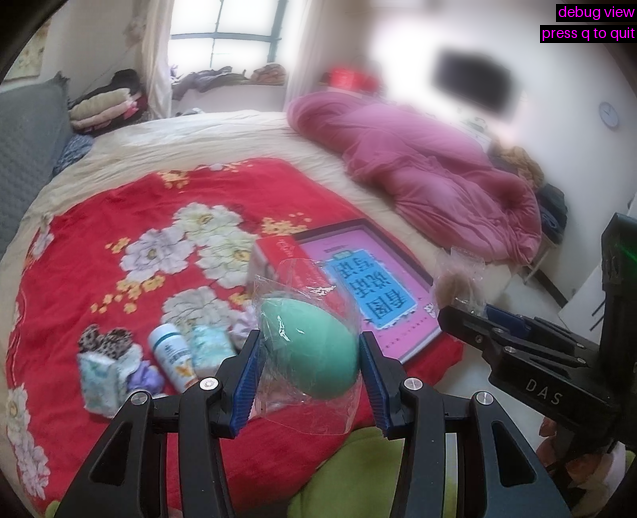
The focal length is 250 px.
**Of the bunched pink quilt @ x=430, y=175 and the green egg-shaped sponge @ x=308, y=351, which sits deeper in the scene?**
bunched pink quilt

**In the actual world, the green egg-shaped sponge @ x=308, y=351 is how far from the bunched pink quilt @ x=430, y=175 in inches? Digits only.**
27.3

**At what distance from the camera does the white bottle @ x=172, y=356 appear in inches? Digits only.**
9.7

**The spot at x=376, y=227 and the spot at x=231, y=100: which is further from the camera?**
spot at x=231, y=100

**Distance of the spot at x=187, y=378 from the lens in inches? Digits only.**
9.3

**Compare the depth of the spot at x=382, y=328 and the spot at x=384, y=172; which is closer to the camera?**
spot at x=382, y=328

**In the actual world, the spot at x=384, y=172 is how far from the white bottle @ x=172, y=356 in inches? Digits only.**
28.0

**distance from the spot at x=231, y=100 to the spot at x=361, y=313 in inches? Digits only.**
116.7

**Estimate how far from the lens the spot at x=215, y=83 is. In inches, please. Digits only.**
77.3

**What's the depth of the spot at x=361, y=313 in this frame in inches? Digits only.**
15.6

